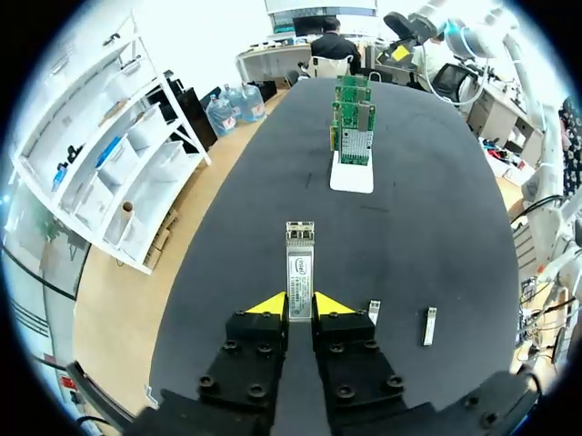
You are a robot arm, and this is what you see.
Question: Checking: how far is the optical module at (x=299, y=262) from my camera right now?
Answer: Close to 4.4 inches.

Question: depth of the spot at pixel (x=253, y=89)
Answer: Somewhere near 63.2 inches.

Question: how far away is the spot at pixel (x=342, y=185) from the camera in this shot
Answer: That's 13.4 inches.

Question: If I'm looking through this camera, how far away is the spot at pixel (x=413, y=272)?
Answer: Its depth is about 9.7 inches.

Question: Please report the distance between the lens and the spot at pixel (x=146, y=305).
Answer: About 39.5 inches.

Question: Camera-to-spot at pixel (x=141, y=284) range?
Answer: 43.0 inches, roughly.

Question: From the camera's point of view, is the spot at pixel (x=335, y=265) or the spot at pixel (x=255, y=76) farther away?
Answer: My answer is the spot at pixel (x=255, y=76).

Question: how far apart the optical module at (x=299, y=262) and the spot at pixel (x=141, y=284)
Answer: It's about 66.5 inches.

